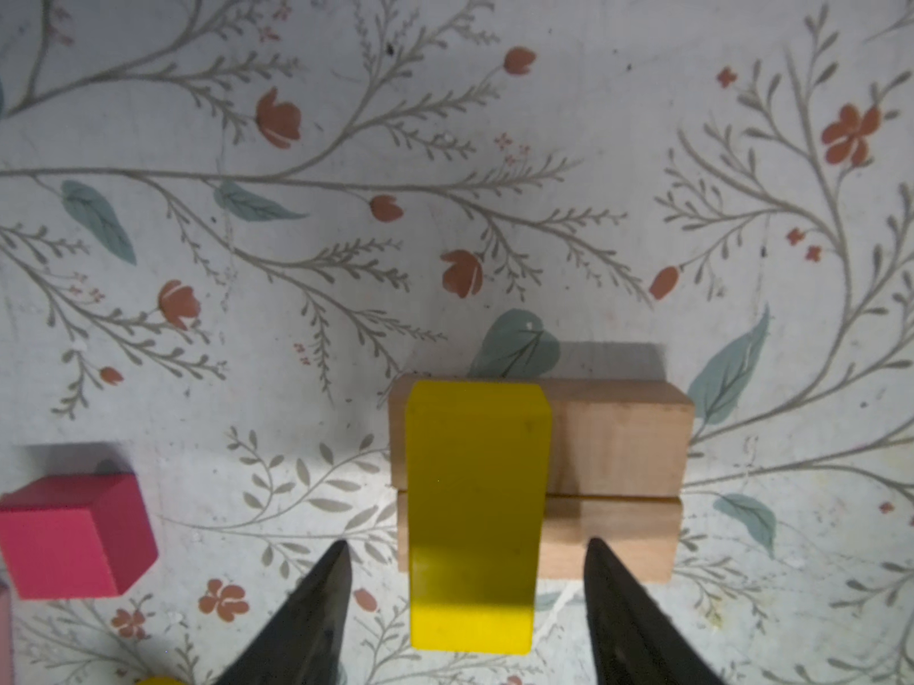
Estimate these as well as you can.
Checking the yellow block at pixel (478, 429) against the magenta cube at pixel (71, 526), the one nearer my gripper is the yellow block.
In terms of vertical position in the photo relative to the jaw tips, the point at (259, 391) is further up.
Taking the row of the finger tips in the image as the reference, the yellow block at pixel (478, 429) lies above it.
